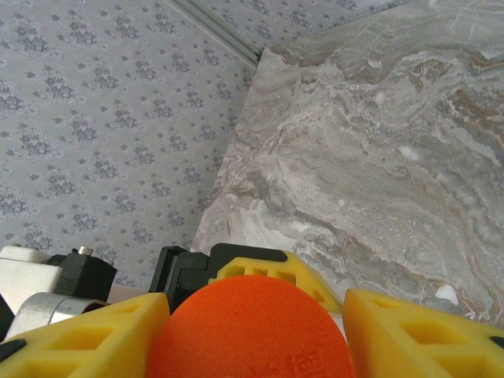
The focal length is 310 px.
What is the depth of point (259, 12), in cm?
66.5
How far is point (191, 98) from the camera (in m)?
0.74
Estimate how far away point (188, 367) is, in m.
0.07
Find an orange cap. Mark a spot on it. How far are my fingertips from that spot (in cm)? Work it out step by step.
Where the fingertips would meet: pixel (256, 305), depth ≈ 9.3 cm
Orange cap: pixel (247, 326), depth ≈ 7.5 cm
Forward = object depth − fingertip depth = 7.5 − 9.3 = -1.8 cm
Right of the fingertips ≈ -0.2 cm
Down from the fingertips ≈ -0.2 cm
Total distance = √(forward² + right² + down²) = √((-1.8)² + (-0.2)² + (-0.2)²) = 1.8 cm
